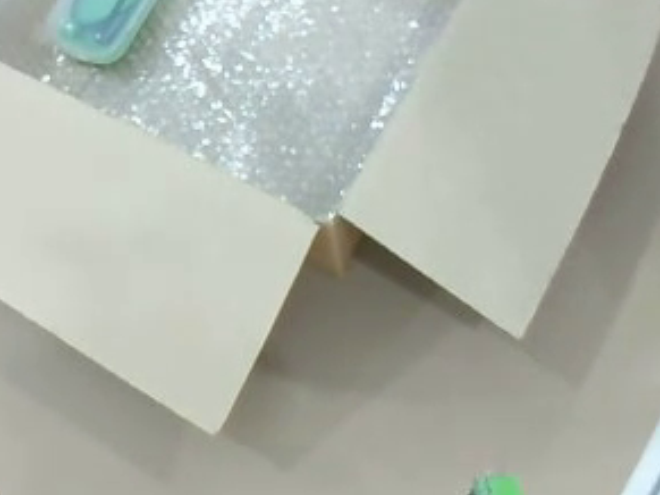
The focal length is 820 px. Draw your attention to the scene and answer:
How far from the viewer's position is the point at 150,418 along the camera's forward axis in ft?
1.606

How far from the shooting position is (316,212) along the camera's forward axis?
511 mm

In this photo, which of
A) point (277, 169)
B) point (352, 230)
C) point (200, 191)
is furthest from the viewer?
point (277, 169)

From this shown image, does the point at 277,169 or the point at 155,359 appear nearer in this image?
the point at 155,359

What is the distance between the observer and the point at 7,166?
1.509 feet

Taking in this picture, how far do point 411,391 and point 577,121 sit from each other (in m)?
0.184

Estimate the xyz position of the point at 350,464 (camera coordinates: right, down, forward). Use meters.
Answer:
(0.014, 0.127, 0.474)

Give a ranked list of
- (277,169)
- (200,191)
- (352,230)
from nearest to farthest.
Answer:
1. (200,191)
2. (352,230)
3. (277,169)

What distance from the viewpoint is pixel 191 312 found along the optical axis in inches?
17.03

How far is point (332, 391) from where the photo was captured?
0.488 meters

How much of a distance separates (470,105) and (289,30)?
0.177m

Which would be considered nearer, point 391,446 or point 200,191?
point 200,191

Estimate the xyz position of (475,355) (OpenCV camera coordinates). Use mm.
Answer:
(88, 64, 489)

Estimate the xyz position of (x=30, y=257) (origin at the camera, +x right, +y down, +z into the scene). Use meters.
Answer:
(-0.174, 0.005, 0.457)

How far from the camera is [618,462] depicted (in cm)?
46.4

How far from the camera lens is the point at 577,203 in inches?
17.74

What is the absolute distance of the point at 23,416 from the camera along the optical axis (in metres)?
0.494

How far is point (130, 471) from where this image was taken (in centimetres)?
48.0

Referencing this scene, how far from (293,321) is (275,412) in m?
0.057

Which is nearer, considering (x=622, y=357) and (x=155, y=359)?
(x=155, y=359)

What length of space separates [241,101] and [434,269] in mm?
199

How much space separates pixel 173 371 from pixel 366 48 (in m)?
0.253

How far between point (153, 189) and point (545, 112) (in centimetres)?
22.1
